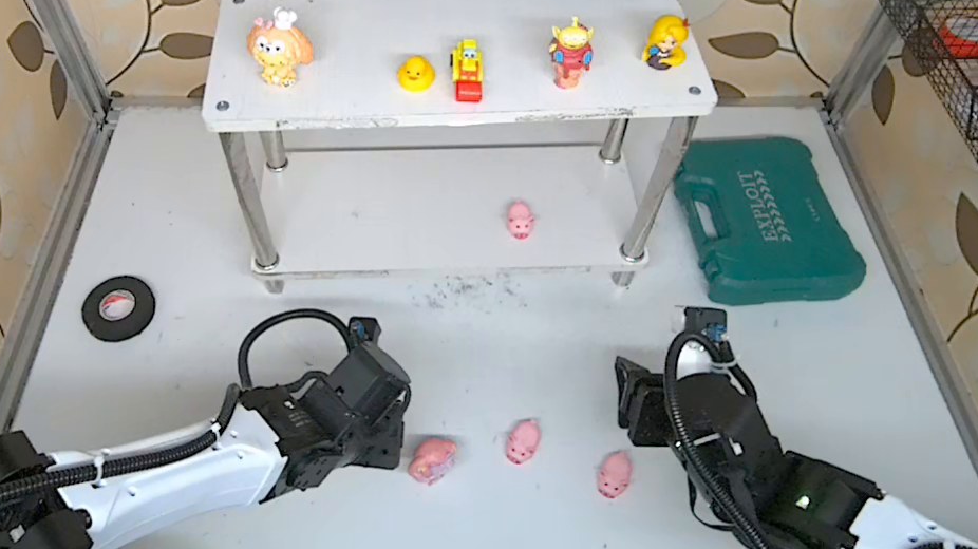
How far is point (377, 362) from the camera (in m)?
0.673
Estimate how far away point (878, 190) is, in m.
1.171
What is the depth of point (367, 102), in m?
0.748
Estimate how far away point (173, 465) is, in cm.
51.9
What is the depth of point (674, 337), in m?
0.652
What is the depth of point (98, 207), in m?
1.109
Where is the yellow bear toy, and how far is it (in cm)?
(665, 48), 76.1 cm
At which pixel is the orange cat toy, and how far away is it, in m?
(278, 50), 0.722 m
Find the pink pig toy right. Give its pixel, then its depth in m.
(520, 221), 0.976 m
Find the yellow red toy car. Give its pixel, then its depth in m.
(467, 58), 0.750 m
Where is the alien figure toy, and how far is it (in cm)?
(571, 51), 71.7 cm
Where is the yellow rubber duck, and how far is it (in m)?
(416, 73), 0.739 m
